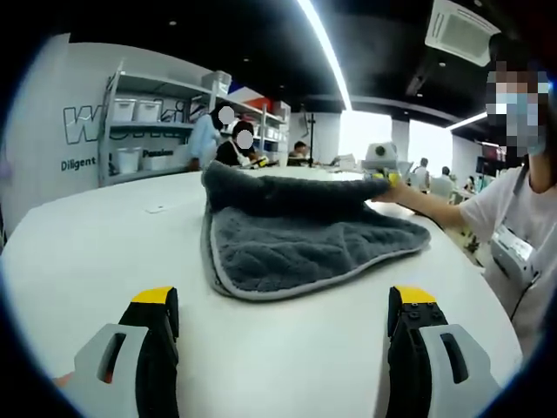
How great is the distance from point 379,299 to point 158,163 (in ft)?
8.002

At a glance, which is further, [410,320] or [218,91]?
[218,91]

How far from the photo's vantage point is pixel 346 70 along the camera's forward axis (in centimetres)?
302.7

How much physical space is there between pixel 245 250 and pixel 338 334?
0.343 feet

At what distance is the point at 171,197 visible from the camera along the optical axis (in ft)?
1.430

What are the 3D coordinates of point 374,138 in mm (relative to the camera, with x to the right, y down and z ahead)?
(2929, -2253, 5013)

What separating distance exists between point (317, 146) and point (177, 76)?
15.429ft

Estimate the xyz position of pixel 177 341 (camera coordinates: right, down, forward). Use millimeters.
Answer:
(-67, 86, 82)

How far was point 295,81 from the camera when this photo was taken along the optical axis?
12.520 feet

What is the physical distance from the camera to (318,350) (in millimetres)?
90

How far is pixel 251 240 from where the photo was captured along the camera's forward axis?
0.194 m

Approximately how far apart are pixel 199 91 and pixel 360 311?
9.652 feet

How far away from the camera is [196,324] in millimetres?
101

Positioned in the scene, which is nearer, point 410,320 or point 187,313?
point 410,320

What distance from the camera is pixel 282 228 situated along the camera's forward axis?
0.778 ft

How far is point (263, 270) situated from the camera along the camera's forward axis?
0.151 metres

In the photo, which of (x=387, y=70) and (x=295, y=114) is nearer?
(x=387, y=70)
